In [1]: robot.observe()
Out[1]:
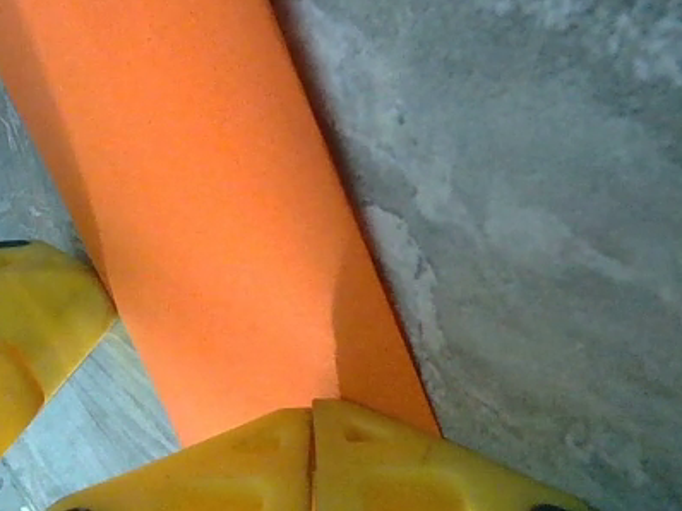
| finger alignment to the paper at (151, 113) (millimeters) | 24 left, 38 up |
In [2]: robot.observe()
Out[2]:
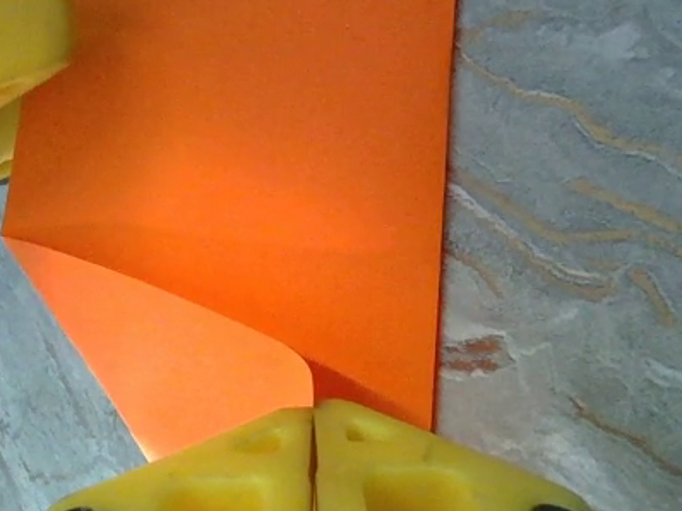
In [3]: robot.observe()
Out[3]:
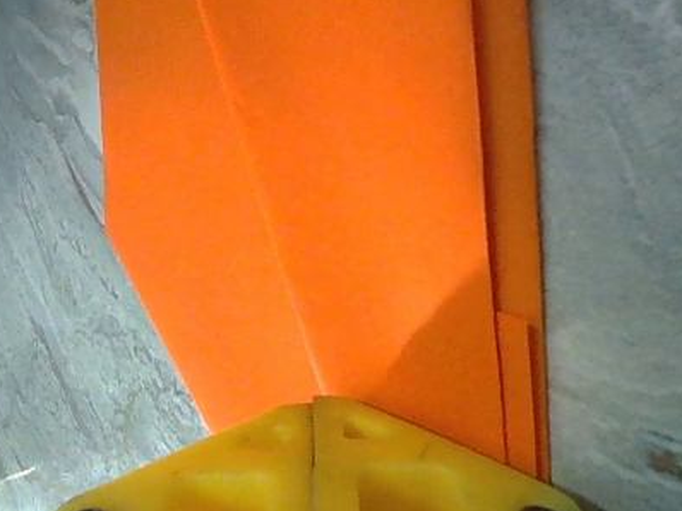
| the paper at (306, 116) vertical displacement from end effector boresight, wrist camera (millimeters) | 42 up |
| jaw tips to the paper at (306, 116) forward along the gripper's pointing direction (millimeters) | 15 |
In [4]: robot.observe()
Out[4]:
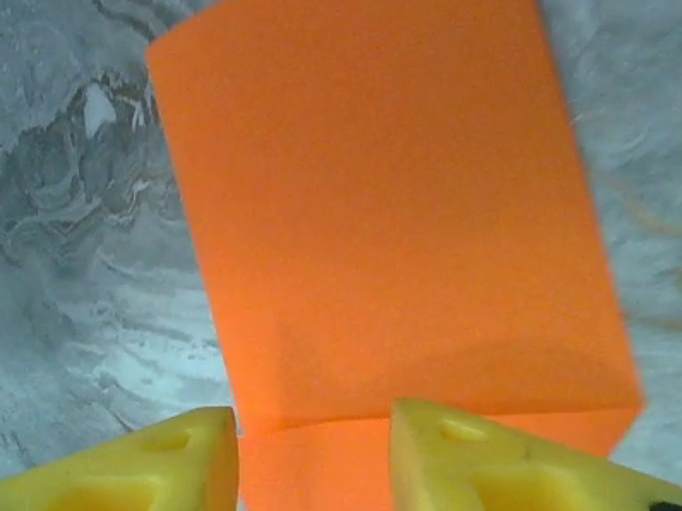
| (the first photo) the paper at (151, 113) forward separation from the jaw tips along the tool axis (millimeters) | 26 |
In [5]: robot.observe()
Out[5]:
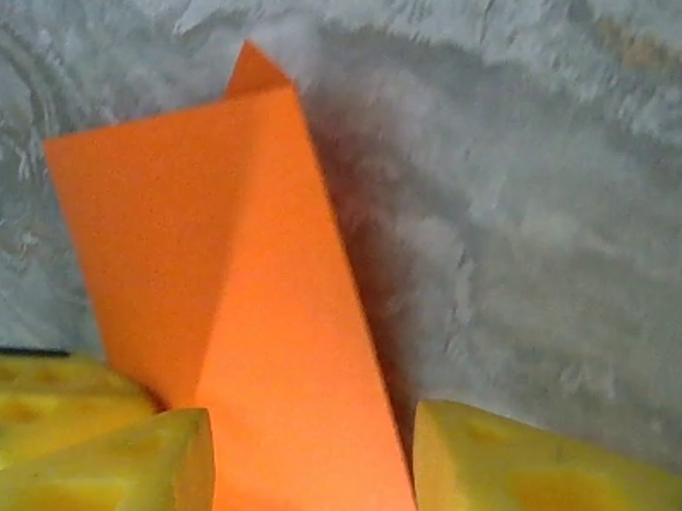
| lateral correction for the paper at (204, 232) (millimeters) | 21 left |
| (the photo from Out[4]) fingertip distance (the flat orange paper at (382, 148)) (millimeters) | 68 |
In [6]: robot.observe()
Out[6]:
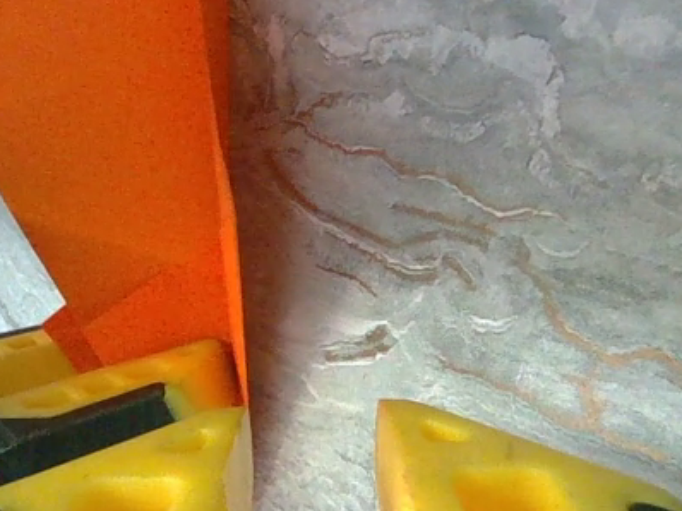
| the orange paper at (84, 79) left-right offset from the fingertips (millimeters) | 56 left |
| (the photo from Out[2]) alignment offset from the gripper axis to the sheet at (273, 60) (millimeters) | 8 left, 37 up |
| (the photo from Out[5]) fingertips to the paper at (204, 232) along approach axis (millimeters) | 45 |
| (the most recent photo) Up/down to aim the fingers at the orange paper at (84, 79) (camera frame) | up |
